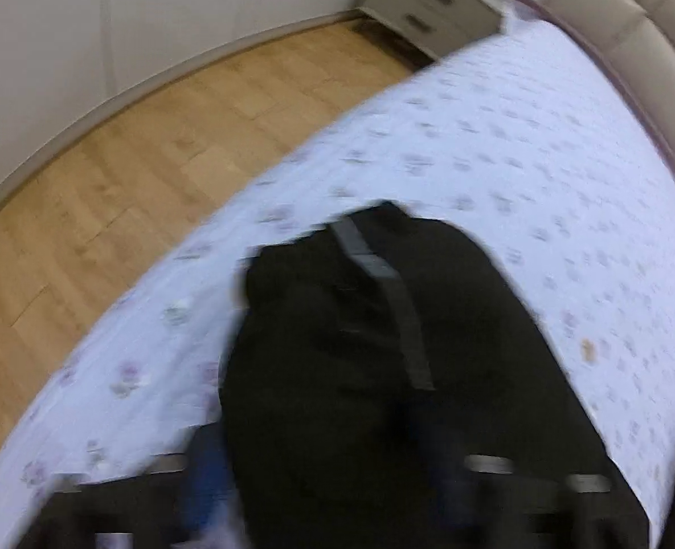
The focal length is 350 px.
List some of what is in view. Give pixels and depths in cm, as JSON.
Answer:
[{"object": "bed", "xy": [507, 141], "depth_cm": 24.3}, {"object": "grey nightstand", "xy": [427, 10], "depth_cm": 100.5}]

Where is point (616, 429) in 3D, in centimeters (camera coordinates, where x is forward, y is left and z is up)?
(17.3, -20.2, -10.6)

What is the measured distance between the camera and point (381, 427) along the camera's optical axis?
0.320 ft

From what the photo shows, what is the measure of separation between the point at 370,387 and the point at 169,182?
2.405 ft

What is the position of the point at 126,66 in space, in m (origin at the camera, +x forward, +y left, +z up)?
(0.592, 0.477, 0.490)

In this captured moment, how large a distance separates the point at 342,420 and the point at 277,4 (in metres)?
1.154

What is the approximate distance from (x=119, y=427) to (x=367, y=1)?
154.5 centimetres

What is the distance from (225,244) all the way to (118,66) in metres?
0.773

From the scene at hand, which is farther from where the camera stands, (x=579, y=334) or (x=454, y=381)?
(x=579, y=334)

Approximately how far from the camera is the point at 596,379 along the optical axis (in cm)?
17.7

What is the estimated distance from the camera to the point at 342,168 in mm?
178

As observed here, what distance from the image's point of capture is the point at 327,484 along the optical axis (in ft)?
0.288

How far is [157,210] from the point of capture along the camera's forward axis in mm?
654

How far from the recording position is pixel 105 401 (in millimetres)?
98

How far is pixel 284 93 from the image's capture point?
90.1cm

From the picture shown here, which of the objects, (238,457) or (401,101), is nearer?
(238,457)

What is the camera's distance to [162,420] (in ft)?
0.331

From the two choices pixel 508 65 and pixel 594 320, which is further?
pixel 508 65
